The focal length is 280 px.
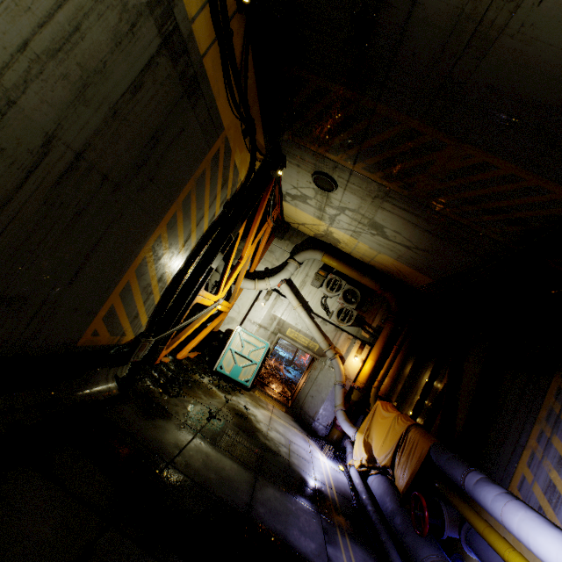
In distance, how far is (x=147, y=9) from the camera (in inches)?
112

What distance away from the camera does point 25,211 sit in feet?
9.07

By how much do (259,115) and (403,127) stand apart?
9.53 feet

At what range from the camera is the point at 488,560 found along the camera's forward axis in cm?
456

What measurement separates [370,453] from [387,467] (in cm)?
75

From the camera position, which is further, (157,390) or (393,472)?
(393,472)

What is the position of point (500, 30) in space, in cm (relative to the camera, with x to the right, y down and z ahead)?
(261, -298, 335)

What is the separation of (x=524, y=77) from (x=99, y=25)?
4911 millimetres

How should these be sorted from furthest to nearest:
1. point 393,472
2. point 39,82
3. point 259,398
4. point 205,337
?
1. point 205,337
2. point 259,398
3. point 393,472
4. point 39,82

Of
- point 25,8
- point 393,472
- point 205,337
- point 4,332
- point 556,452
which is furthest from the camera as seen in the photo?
point 205,337

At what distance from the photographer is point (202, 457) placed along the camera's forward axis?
5.29 metres

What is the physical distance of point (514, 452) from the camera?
5.95 m

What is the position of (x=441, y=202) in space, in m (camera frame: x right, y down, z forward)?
(3.70, -1.81, 6.48)

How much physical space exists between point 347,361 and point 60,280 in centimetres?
1029

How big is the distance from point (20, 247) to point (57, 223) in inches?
16.6

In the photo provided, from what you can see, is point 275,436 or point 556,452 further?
point 275,436

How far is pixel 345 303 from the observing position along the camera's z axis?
1184 cm

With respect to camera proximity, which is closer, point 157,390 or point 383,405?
point 157,390

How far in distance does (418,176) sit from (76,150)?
20.0ft

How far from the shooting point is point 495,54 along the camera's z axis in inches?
140

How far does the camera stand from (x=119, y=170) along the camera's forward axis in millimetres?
3516

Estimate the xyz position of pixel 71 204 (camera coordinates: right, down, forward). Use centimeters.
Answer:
(-236, -87, 316)

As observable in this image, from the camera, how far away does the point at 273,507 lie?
5082 mm
